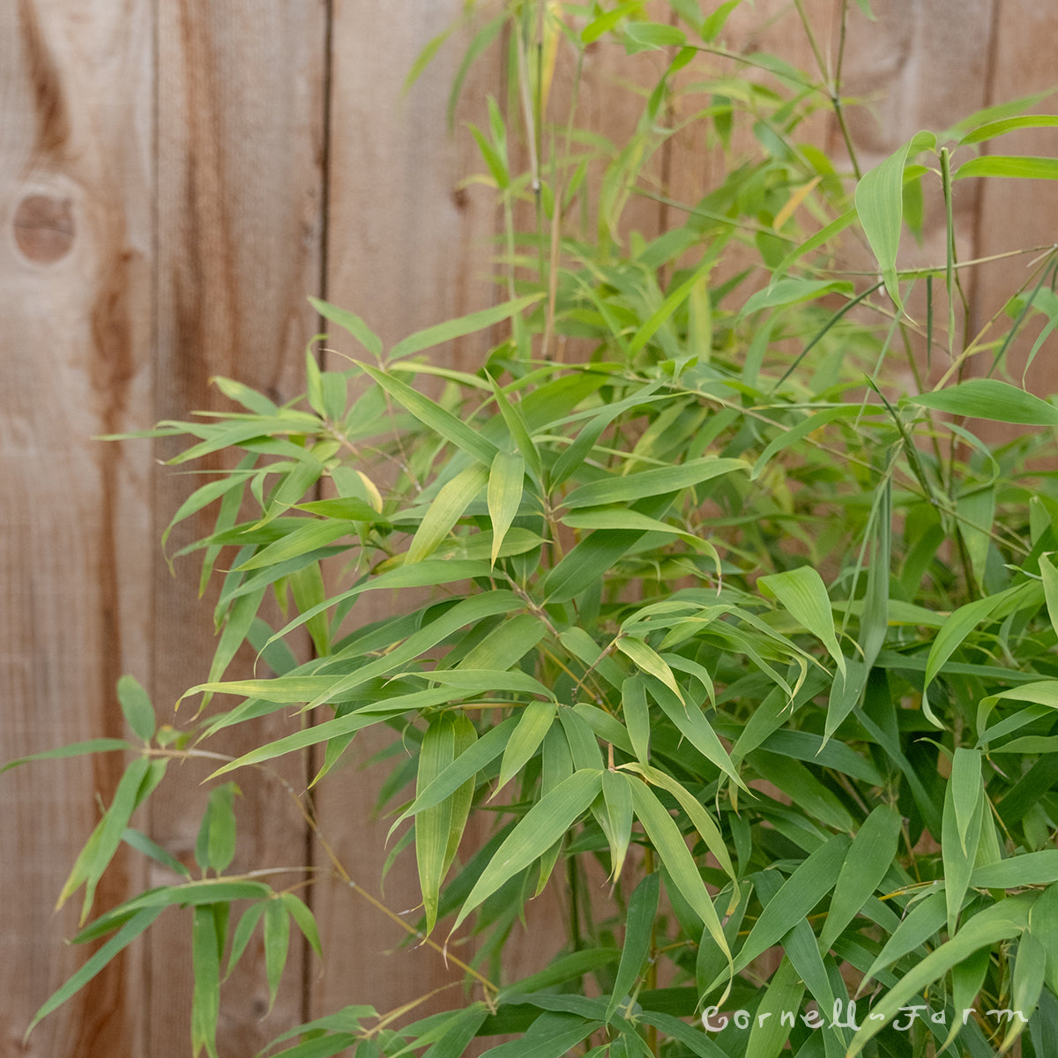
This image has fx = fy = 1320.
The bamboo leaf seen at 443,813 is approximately 0.8 in in width.
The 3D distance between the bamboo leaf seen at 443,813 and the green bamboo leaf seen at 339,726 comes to 1.9 in.
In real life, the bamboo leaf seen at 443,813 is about 3.2 in long.
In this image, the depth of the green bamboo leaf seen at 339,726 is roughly 18.6 in.
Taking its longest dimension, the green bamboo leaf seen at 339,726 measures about 3.7 in.
